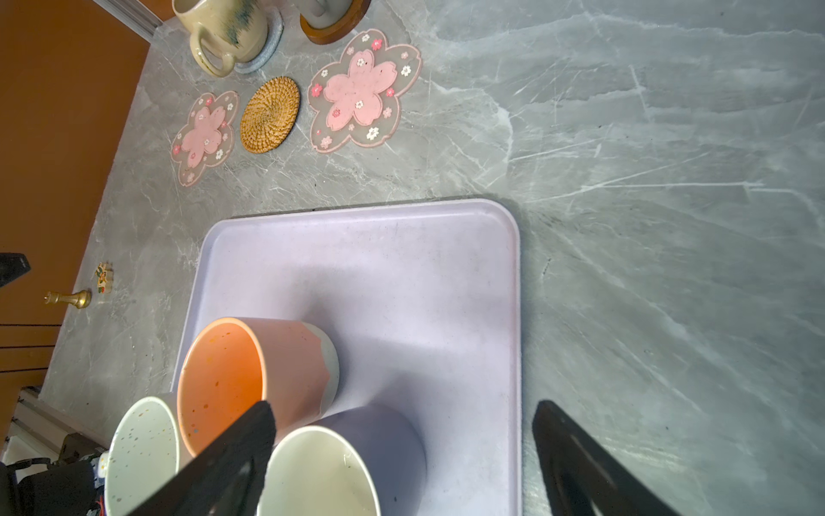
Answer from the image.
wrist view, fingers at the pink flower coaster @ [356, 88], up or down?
up
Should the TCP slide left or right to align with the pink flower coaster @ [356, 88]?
left
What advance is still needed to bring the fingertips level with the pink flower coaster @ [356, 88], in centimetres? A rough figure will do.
32
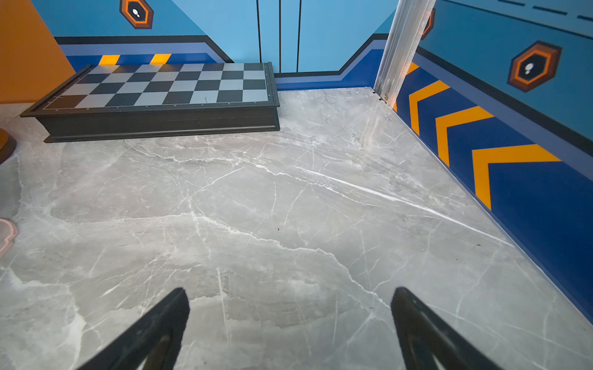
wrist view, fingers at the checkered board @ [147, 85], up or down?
up
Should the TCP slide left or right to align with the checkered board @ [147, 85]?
left
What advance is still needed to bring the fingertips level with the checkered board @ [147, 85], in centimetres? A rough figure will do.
28
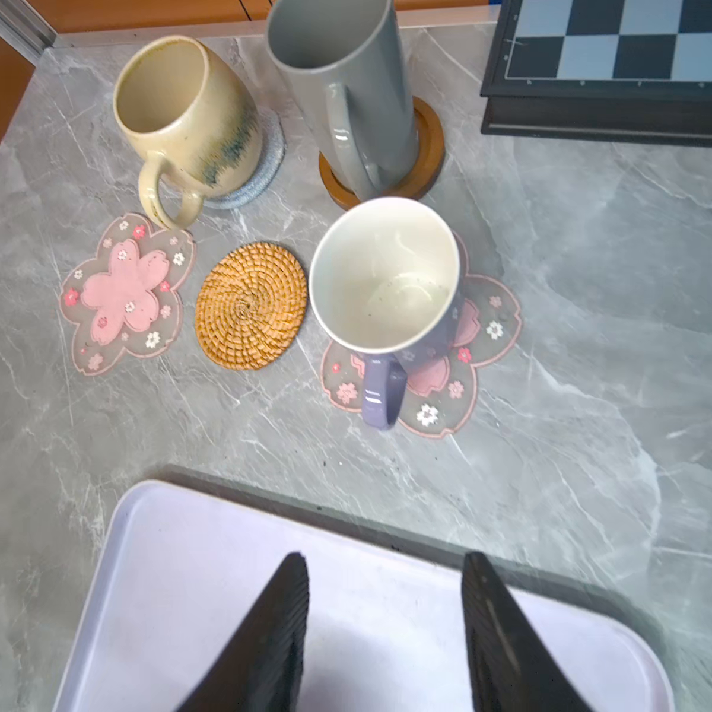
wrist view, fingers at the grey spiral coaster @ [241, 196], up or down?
up
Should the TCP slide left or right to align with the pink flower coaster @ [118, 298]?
left
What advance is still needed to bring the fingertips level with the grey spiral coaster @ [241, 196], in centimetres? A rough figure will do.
33
